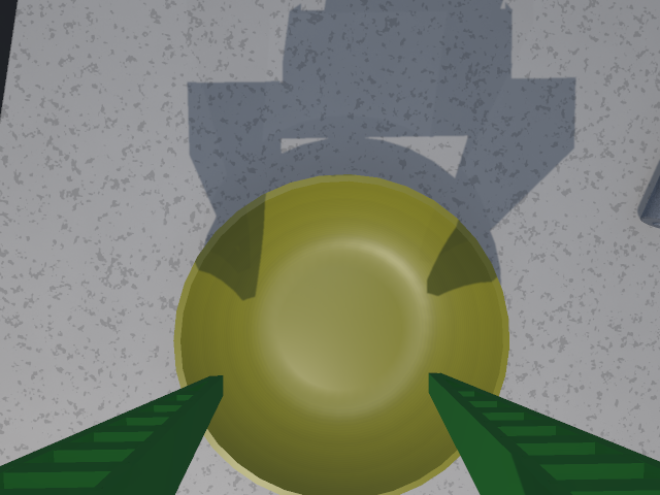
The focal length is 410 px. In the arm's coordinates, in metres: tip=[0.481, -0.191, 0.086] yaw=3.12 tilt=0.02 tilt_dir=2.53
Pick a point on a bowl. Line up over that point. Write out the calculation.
Bowl: at (339, 334)
Spot straight below the gripper: (323, 345)
Gap right in the image ~ 0.008 m
Gap up in the image ~ 0.005 m
Image right, in the arm's axes = (cos(yaw), sin(yaw)) = (cos(3.12), sin(3.12)) = (-1.000, 0.022)
Image up, in the arm's axes = (-sin(yaw), cos(yaw)) = (-0.022, -1.000)
Move = gap right * image right + gap up * image up = 0.008 * (-1.000, 0.022) + 0.005 * (-0.022, -1.000) = (-0.008, -0.005) m
Target = tip + move = (0.481, -0.191) + (-0.008, -0.005) = (0.473, -0.196) m
Distance to move = sqrt((-0.008)**2 + (-0.005)**2) = 0.009 m
Lined up already (within 0.02 m)? 0.009 < 0.02, so yes
